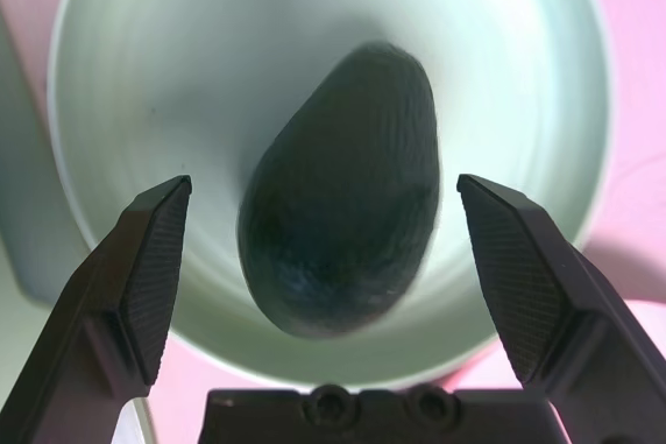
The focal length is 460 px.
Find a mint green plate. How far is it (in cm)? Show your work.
Position in the image: (165, 36)
Opposite edges: (51, 136), (608, 136)
Apparent size = 608 − 51 = 557 px
True size ≈ 19.3 cm
Depth = focal length × true size / apparent size = 460 × 19.3 / 557 = 15.9 cm
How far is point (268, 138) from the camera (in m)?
0.164
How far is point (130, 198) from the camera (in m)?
0.159
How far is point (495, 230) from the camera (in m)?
0.103
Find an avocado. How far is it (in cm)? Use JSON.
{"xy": [347, 189], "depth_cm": 11.2}
